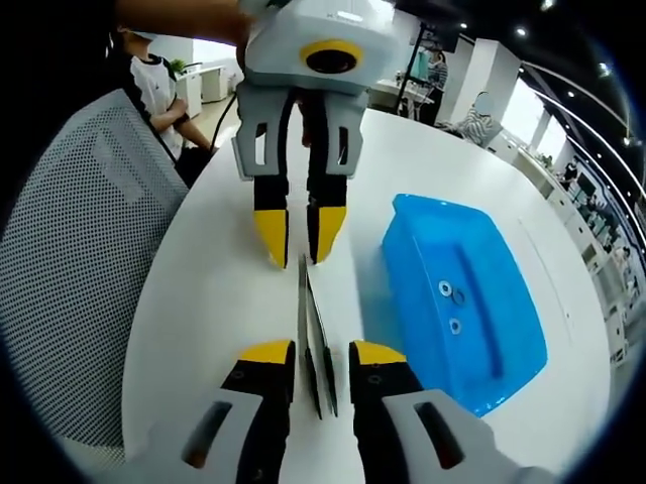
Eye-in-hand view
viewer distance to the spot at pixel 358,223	210 mm.
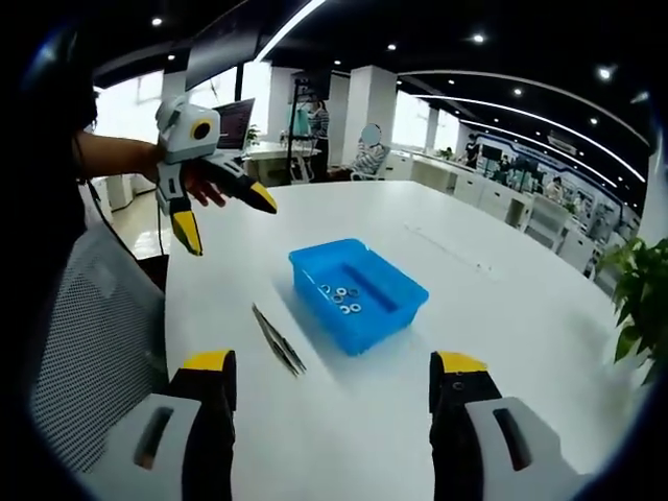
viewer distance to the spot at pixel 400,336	265 mm.
